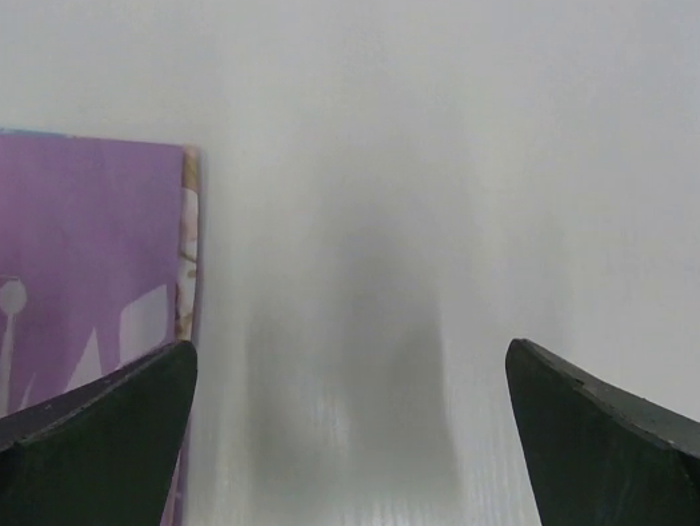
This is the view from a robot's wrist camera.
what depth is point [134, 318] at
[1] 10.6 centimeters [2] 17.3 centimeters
2
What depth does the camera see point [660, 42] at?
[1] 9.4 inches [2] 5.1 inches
1
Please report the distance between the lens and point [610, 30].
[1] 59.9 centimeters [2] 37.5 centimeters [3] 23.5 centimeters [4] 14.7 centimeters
3
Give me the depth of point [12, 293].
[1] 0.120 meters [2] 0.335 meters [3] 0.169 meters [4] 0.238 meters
3
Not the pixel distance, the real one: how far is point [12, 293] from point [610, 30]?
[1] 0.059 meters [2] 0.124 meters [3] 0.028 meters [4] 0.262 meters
4
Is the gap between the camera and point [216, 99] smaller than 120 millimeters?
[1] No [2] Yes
1
